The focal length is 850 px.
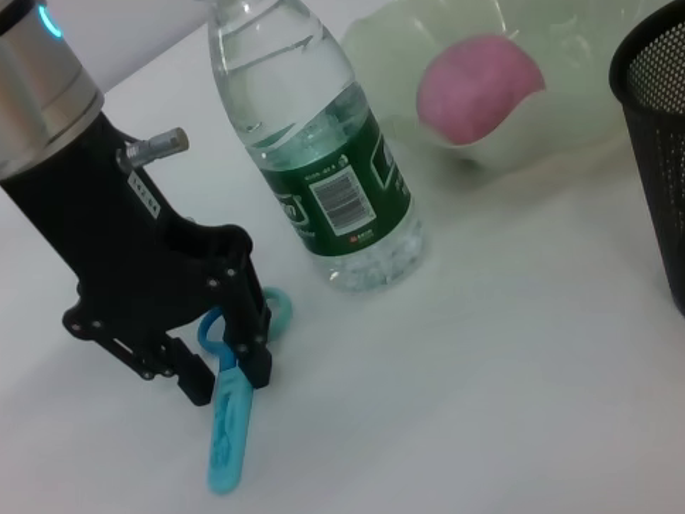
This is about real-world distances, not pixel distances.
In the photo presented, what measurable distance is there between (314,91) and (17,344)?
0.281m

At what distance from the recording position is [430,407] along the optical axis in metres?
0.351

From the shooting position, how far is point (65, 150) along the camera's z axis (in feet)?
0.982

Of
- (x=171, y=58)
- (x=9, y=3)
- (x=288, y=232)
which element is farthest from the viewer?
(x=171, y=58)

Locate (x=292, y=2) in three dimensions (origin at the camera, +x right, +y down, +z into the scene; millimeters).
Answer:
(-21, -108, 366)

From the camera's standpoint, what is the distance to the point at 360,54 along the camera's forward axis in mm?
522

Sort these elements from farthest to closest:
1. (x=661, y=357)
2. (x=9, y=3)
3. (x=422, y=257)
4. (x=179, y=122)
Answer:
(x=179, y=122) → (x=422, y=257) → (x=661, y=357) → (x=9, y=3)

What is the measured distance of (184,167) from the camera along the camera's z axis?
0.624 m

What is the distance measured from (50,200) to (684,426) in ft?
0.778

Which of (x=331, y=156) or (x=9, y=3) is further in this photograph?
(x=331, y=156)

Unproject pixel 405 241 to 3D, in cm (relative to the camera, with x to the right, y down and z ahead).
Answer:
(3.0, -0.8, 41.4)

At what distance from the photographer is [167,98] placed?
74.2 cm

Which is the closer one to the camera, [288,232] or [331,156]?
[331,156]

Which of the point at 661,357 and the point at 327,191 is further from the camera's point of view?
the point at 327,191

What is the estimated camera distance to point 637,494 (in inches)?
11.17

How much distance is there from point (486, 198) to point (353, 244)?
8.3 cm

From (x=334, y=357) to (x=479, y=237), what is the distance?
0.093 metres

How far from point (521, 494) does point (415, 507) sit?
0.040m

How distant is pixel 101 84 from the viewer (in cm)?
82.3

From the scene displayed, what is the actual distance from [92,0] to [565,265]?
0.576m

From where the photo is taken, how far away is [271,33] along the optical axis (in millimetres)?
356

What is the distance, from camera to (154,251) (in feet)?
1.091

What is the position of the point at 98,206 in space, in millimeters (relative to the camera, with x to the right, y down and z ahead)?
(-90, -19, 317)
